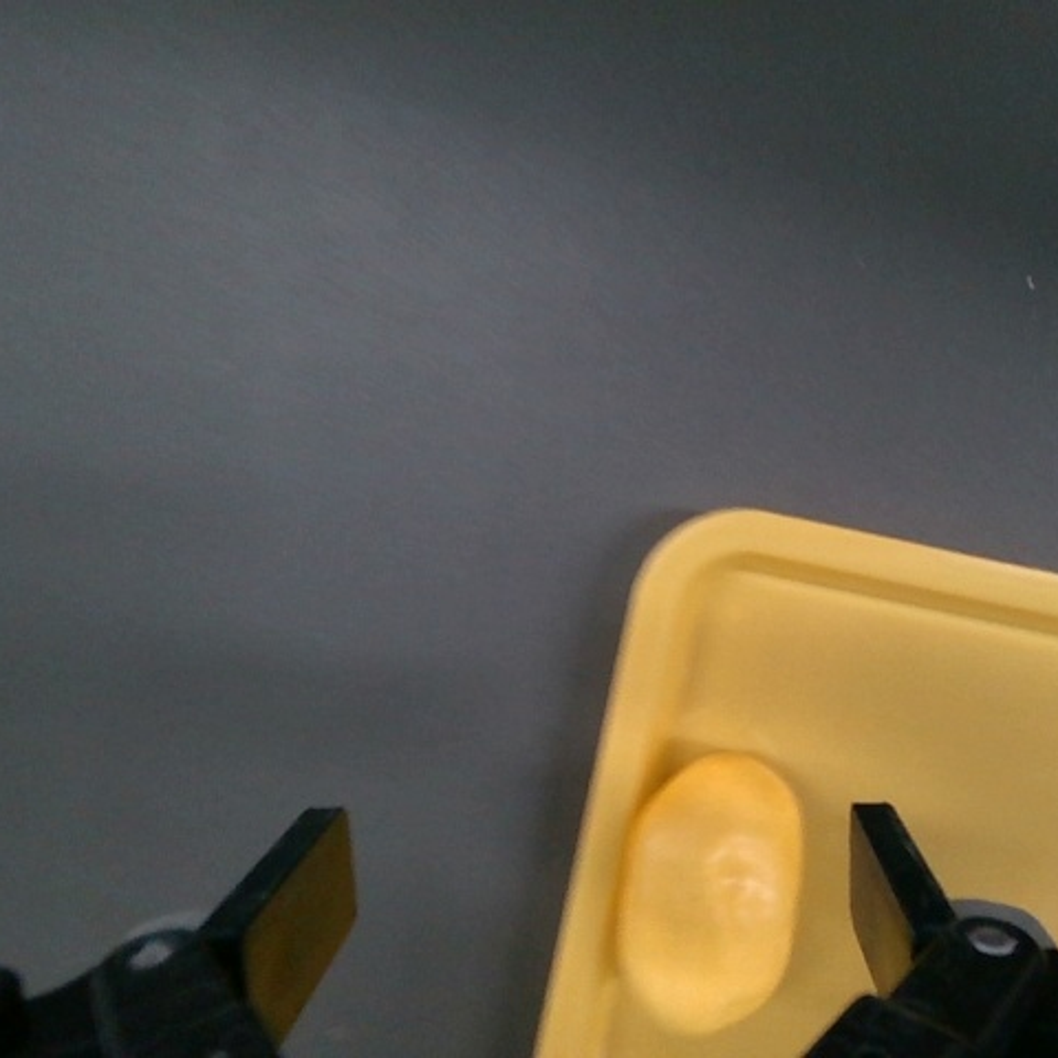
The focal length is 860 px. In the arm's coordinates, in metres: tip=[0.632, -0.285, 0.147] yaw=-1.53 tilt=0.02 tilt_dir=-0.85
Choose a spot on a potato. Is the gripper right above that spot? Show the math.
Potato: at (708, 882)
Spot straight below the gripper: (622, 696)
Offset right in the image ≈ 0.026 m
Offset up in the image ≈ -0.056 m
Image right, in the arm's axes = (cos(yaw), sin(yaw)) = (cos(-1.53), sin(-1.53)) = (0.041, -0.999)
Image up, in the arm's axes = (-sin(yaw), cos(yaw)) = (0.999, 0.041)
Move = offset right × image right + offset up × image up = 0.026 × (0.041, -0.999) + (-0.056) × (0.999, 0.041) = (-0.055, -0.028) m
Target = tip + move = (0.632, -0.285) + (-0.055, -0.028) = (0.577, -0.313) m
Length of the move = √((-0.055)² + (-0.028)²) = 0.062 m
Lined up (within 0.02 m)? 0.062 ≥ 0.02, so no
